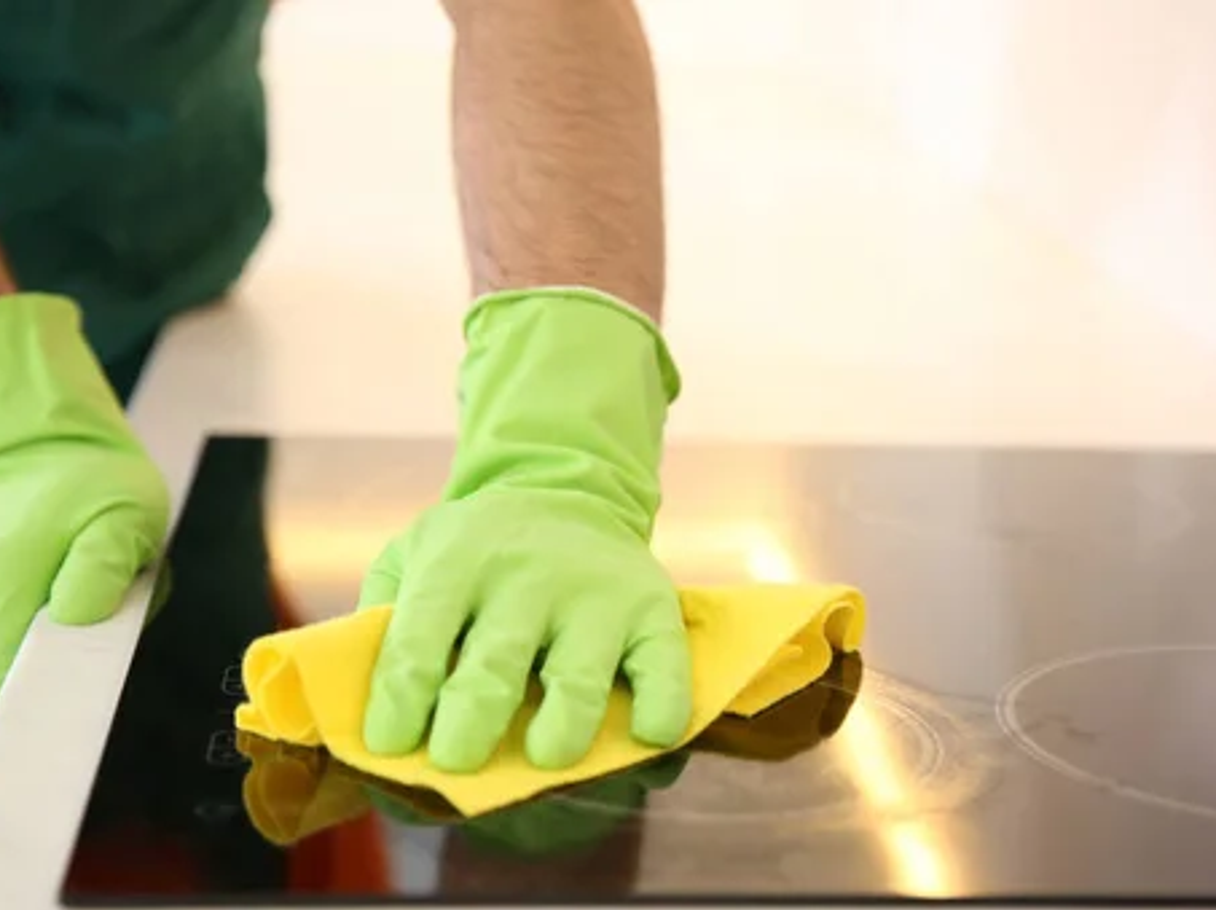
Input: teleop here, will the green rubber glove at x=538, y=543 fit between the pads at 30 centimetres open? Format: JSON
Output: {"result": true}
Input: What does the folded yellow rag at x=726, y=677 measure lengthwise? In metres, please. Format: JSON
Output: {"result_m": 0.251}
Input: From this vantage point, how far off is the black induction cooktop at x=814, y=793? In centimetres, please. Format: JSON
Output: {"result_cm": 117.6}
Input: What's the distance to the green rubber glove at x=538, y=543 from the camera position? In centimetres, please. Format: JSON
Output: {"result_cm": 127.1}
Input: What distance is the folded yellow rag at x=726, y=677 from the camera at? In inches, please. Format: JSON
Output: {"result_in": 48.9}
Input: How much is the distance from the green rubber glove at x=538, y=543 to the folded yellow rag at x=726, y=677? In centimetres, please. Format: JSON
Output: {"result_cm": 10.0}
